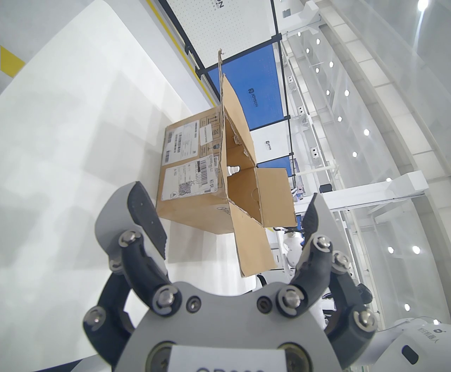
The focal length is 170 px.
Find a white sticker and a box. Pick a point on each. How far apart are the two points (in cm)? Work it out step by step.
White sticker: pixel (196, 177), depth ≈ 33.0 cm
Box: pixel (198, 195), depth ≈ 31.3 cm
Difference across the image ≈ 3.5 cm
Depth difference = 33.0 - 31.3 = 1.7 cm
Total distance = √(difference across the image² + depth difference²) = √(3.5² + 1.7²) = 3.9 cm
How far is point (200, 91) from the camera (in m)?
2.238
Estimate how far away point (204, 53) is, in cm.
209.2
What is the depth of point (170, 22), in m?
1.780
